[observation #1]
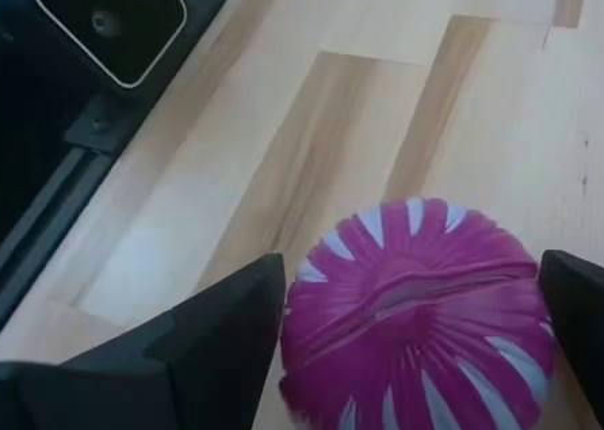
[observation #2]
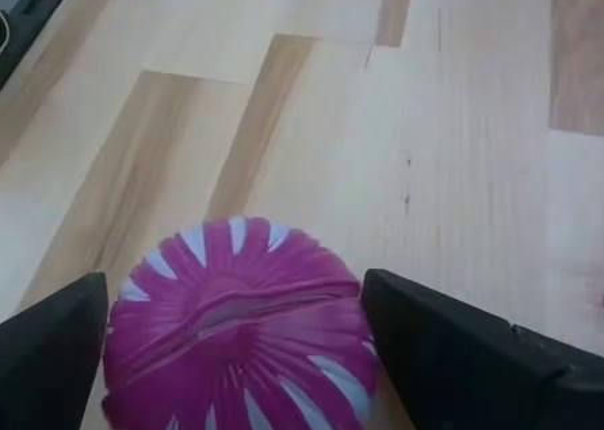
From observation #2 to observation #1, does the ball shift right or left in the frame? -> right
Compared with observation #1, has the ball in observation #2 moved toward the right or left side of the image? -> left
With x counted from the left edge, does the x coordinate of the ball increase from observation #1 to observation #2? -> no
